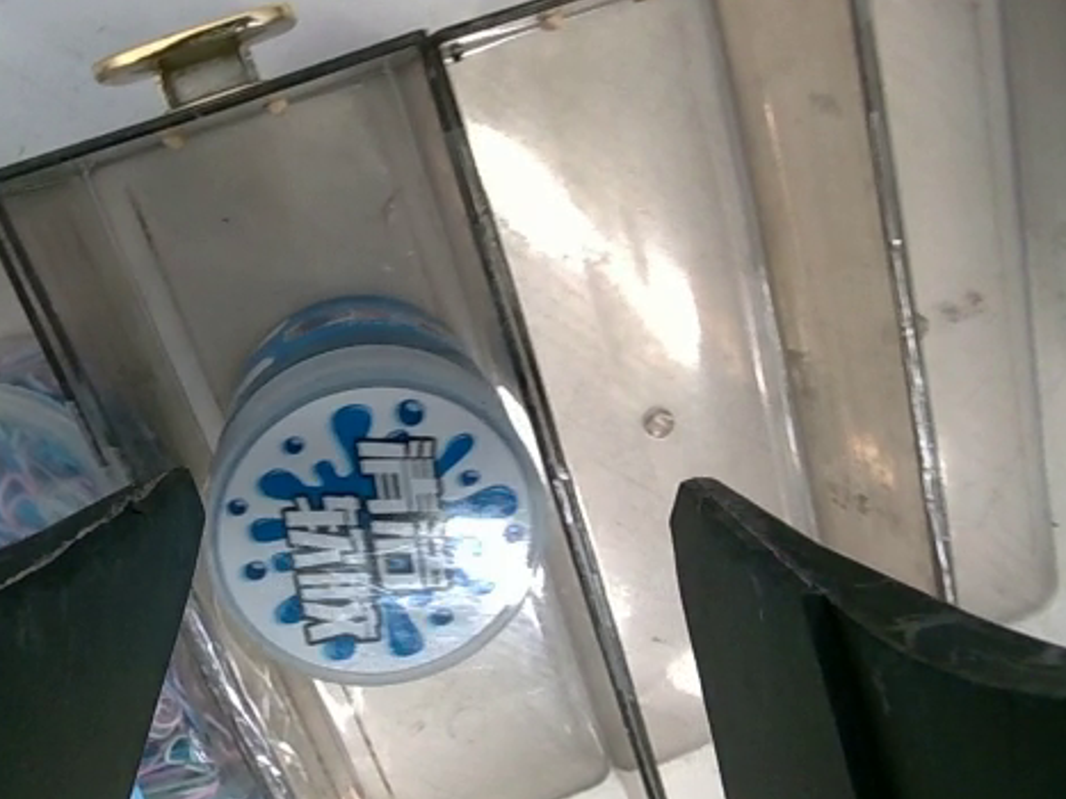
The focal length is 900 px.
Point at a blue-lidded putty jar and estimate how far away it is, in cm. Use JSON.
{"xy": [373, 494], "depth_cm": 16.4}
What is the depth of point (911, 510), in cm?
21.1
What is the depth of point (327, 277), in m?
0.222
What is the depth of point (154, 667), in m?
0.134
